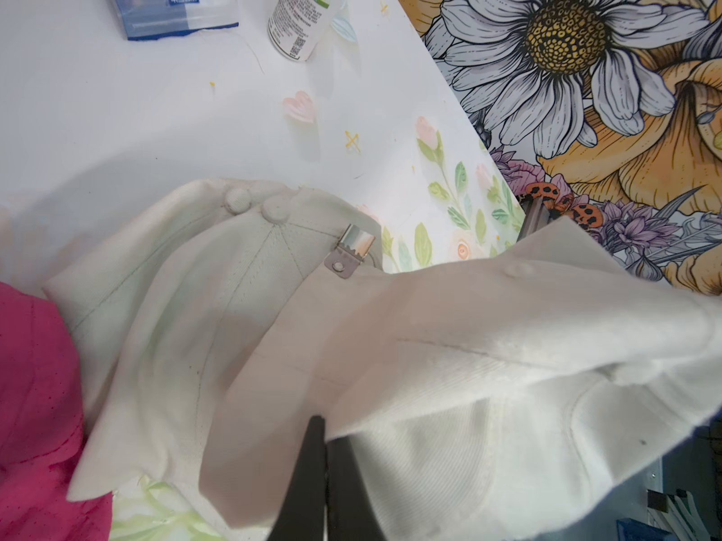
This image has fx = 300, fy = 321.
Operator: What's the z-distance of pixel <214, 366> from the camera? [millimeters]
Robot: Approximately 145 mm
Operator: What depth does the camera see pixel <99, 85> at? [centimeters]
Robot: Approximately 19.3 cm
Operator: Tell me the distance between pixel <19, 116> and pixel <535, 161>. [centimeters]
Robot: Approximately 66.8 cm
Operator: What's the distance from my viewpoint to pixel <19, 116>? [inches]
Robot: Approximately 6.4 in
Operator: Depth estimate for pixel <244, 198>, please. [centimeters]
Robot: Approximately 17.3 cm
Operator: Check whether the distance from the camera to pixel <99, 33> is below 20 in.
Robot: Yes
